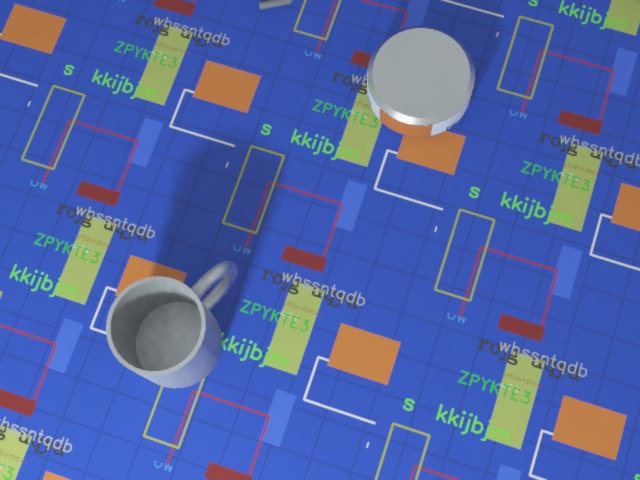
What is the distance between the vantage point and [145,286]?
69.1 centimetres

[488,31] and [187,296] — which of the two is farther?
[488,31]

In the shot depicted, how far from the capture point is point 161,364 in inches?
29.31

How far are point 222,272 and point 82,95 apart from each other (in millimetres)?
223

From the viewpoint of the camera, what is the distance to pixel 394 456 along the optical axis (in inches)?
28.50

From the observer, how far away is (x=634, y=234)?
2.491ft

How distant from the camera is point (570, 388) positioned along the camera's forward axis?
73.1cm

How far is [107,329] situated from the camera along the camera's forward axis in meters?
0.673

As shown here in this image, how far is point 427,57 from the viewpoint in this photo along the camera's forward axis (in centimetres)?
76.6

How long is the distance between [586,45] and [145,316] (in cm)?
42.1

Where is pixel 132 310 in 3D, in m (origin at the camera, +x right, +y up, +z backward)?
(-0.138, -0.052, -0.716)

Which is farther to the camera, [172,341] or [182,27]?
[182,27]

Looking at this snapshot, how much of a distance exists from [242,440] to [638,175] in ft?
1.227

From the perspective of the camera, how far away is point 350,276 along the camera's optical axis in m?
0.760

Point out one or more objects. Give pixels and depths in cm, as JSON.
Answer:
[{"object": "can", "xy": [420, 81], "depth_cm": 76.2}]

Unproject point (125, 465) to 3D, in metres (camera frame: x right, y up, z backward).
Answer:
(-0.147, -0.170, -0.730)

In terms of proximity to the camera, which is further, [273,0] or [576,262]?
[273,0]

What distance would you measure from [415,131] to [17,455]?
1.300ft
